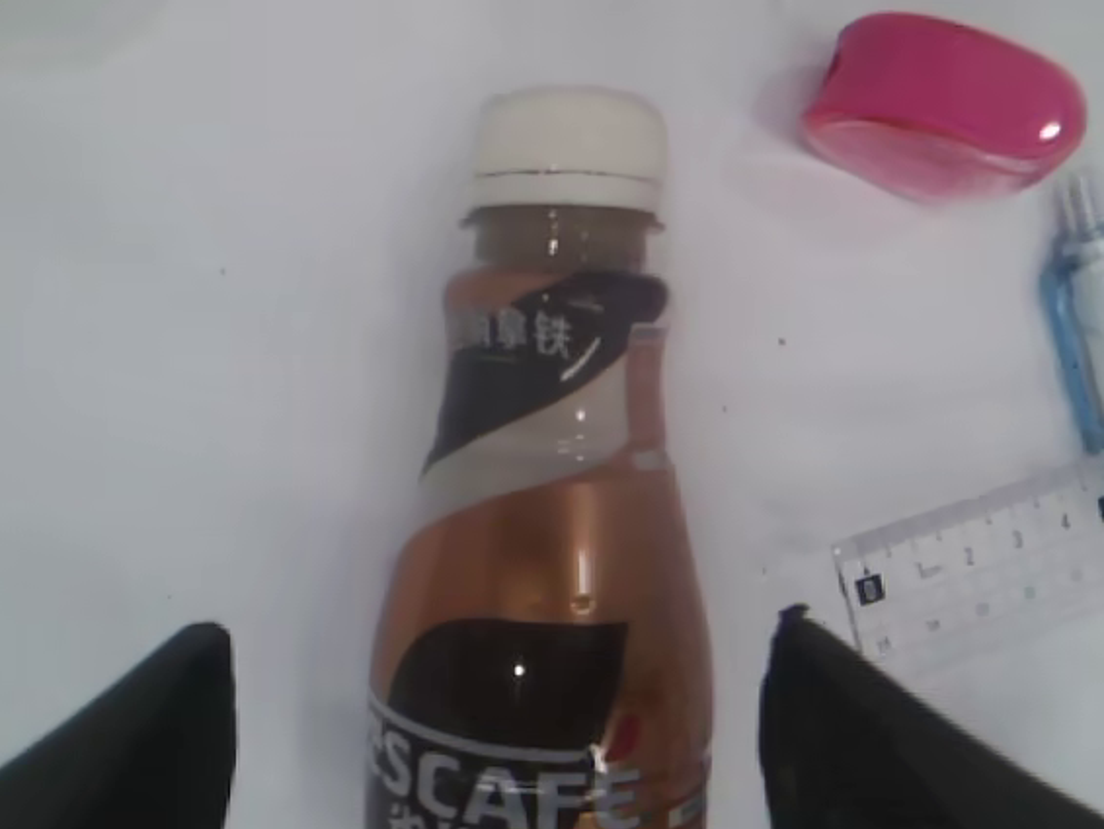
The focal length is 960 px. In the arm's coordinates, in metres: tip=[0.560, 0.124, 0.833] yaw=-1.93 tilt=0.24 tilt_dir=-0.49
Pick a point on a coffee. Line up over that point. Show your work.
Coffee: at (543, 586)
Where the gripper would land: (492, 640)
Offset right in the image ≈ 0.008 m
Offset up in the image ≈ 0.008 m
Image right, in the arm's axes = (cos(yaw), sin(yaw)) = (cos(-1.93), sin(-1.93)) = (-0.352, -0.936)
Image up, in the arm's axes = (-sin(yaw), cos(yaw)) = (0.936, -0.352)
Move = offset right * image right + offset up * image up = 0.008 * (-0.352, -0.936) + 0.008 * (0.936, -0.352) = (0.005, -0.010) m
Goal = tip + move = (0.560, 0.124) + (0.005, -0.010) = (0.565, 0.114) m
Distance to move = sqrt(0.005^2 + (-0.010)^2) = 0.011 m
Lined up before the move (within 0.02 m)? 0.011 < 0.02, so yes
